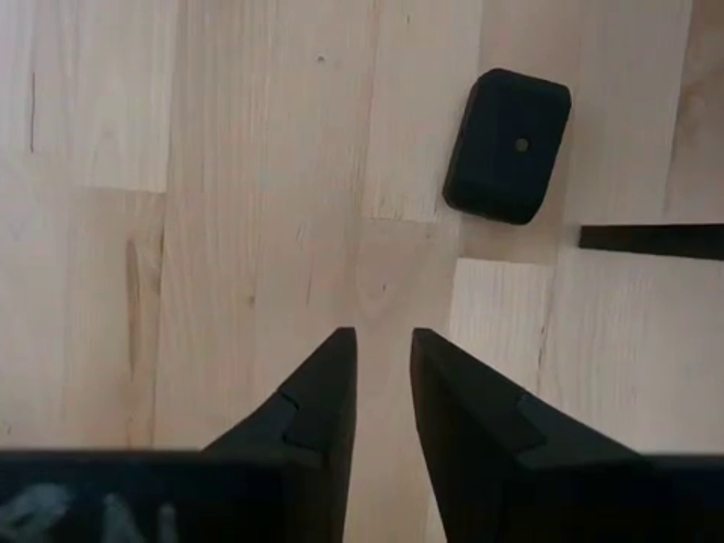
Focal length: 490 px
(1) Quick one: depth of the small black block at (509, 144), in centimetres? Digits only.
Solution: 20.8
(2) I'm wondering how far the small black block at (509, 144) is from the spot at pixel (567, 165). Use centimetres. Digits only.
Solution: 4.4
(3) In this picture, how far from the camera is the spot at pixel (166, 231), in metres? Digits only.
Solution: 0.232
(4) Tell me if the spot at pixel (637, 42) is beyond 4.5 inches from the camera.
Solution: Yes.
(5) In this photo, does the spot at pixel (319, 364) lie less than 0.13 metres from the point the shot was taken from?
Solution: Yes.
